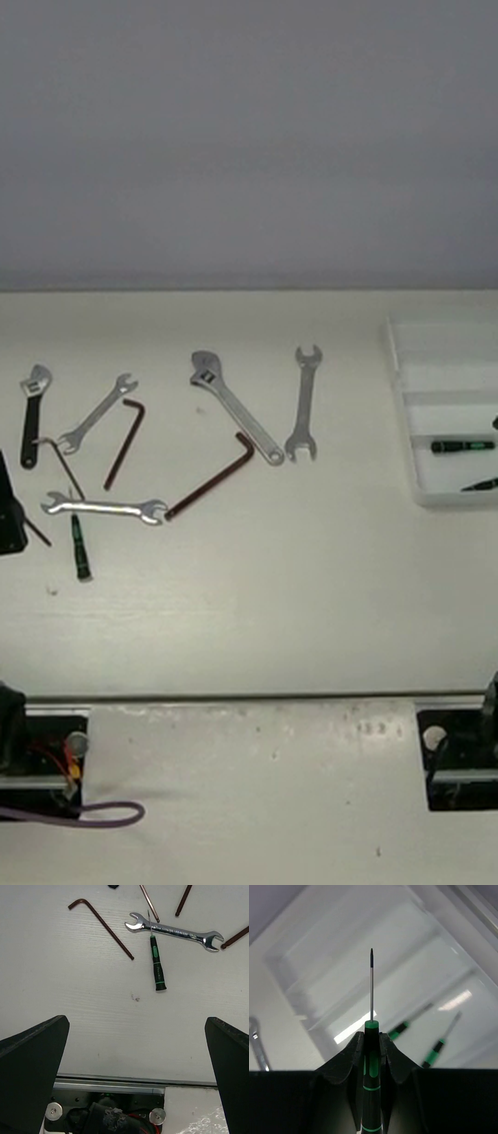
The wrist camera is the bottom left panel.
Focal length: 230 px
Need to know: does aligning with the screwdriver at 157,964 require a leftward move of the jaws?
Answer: No
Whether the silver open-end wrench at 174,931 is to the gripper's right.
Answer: Yes
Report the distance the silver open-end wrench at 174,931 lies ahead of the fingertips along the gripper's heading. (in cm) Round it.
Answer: In the pointing direction, the distance still to close between the jaws and the silver open-end wrench at 174,931 is 28 cm.
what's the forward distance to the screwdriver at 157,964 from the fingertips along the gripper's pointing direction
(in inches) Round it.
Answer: Along where the gripper points, the separation between its tips and the screwdriver at 157,964 is 9 in.
